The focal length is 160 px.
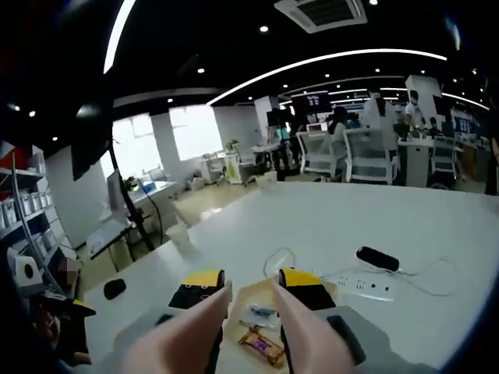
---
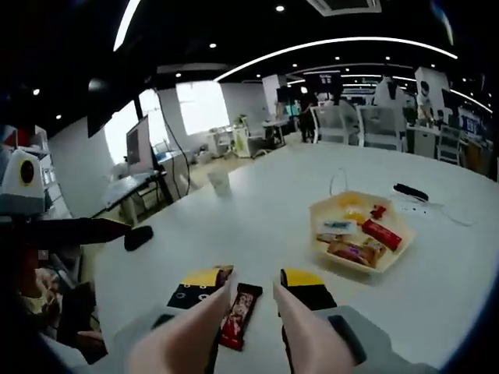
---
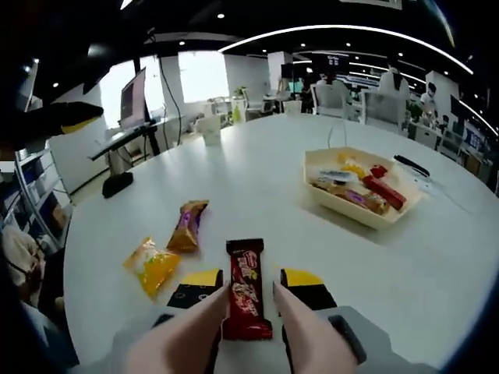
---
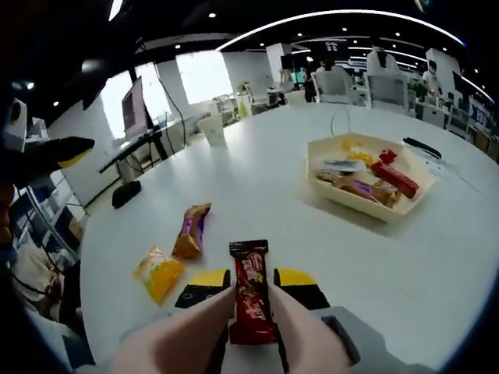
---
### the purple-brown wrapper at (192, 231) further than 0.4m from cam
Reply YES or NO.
NO

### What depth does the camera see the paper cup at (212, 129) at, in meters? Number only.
0.45

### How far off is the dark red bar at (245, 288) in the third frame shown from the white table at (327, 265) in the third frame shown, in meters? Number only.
0.08

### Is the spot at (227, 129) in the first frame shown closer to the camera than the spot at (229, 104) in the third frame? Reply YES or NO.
NO

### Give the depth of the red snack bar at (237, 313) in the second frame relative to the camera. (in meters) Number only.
0.17

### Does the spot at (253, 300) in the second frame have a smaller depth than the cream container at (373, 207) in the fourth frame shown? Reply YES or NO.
NO

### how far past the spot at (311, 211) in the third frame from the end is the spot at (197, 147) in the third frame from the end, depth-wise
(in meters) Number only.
4.38

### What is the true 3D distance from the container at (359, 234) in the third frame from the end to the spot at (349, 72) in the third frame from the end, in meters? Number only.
6.65

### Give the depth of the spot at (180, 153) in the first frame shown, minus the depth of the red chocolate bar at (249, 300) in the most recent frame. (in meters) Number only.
4.43

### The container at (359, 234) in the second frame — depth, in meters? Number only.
0.24

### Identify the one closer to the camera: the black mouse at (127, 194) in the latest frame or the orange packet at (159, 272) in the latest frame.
orange packet

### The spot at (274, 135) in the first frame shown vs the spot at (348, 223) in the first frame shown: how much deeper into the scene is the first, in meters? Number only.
3.54

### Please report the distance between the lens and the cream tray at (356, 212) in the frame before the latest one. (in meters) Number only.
0.16

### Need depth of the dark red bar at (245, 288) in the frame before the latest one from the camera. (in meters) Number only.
0.11

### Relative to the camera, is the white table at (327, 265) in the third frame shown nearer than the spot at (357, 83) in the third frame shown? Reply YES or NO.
YES

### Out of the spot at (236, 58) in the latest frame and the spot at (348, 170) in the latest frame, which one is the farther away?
spot at (236, 58) in the latest frame

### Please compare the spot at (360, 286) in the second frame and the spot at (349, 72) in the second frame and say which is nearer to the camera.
spot at (360, 286) in the second frame

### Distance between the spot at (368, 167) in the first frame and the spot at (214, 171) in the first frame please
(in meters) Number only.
3.83

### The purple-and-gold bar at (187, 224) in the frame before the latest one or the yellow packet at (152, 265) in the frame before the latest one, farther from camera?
purple-and-gold bar

